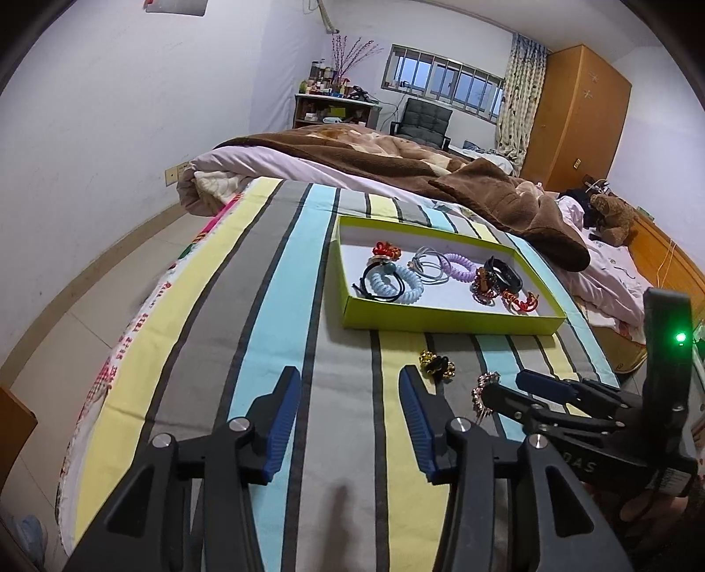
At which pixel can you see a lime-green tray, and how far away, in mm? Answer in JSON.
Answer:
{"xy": [441, 319], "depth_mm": 227}

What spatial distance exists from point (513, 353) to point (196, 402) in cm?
28.7

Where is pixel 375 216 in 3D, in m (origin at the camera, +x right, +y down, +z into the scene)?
(0.042, -0.135, 0.404)

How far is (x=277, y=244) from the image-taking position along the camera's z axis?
0.988ft

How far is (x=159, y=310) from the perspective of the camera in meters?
0.196

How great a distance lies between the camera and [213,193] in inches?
22.61

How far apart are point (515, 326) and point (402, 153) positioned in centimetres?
110.8

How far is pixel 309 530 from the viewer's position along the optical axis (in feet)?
0.358

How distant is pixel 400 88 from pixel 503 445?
299.4 centimetres

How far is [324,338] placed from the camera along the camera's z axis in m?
0.215

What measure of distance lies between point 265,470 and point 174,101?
1512mm

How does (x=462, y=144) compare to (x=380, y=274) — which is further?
(x=462, y=144)

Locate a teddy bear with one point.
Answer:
(615, 216)

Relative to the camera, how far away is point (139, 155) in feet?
2.665

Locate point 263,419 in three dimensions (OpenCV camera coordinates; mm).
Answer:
(-28, 38, 81)

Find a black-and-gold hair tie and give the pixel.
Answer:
(436,366)

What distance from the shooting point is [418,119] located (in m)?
2.064

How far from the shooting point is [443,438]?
0.238 feet

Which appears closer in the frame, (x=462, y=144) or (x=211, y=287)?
(x=211, y=287)

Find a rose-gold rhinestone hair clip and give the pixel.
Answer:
(477,396)

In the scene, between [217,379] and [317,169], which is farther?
[317,169]
